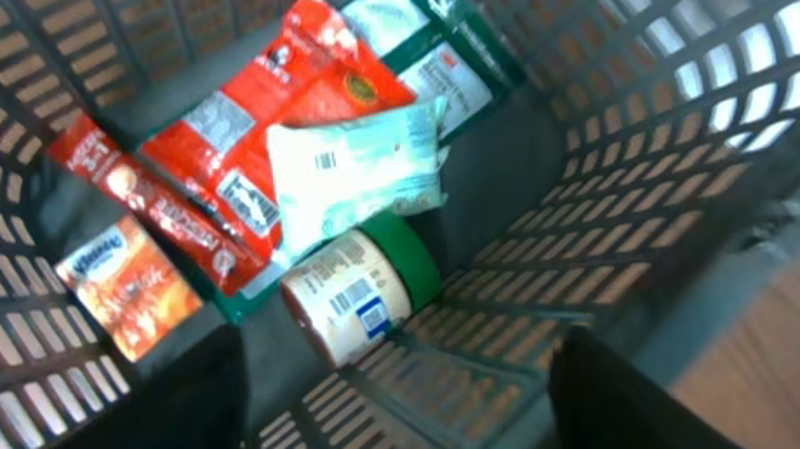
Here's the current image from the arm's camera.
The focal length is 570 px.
To drag the packet near 122,277 away from the green lid, should I pull it leftward in the picture? yes
If we keep only the pixel columns to the right of the green lid's center, is the packet near 122,277's center kept? no
